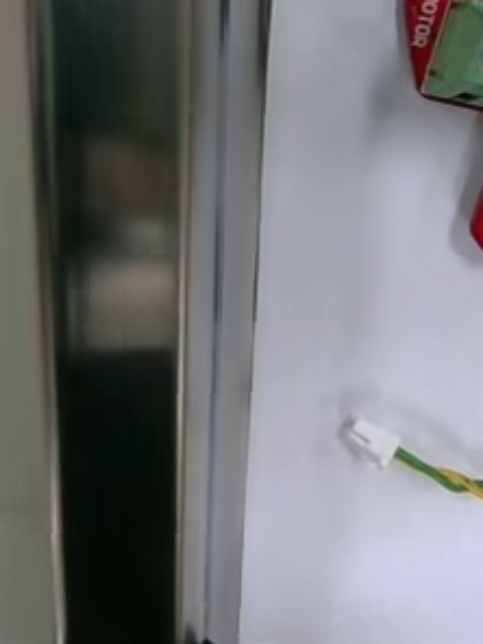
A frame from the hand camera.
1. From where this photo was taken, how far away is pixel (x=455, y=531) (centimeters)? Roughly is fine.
approx. 13 centimeters
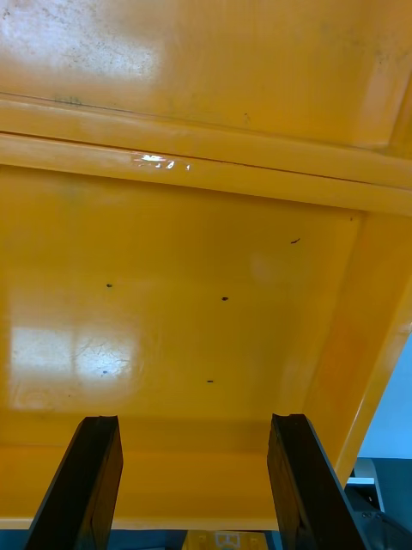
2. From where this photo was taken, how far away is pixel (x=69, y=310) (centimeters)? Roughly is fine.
approx. 27 centimeters
